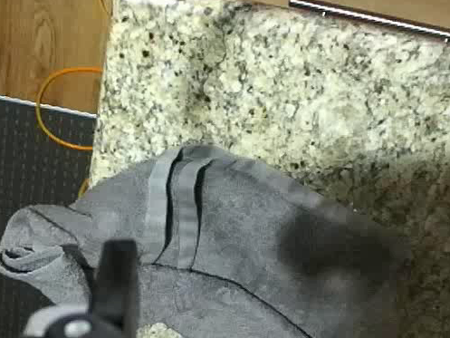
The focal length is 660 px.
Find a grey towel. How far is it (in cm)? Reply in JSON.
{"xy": [272, 266], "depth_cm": 67.0}
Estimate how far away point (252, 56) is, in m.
0.603
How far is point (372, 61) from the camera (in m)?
0.601
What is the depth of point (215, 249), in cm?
66.9
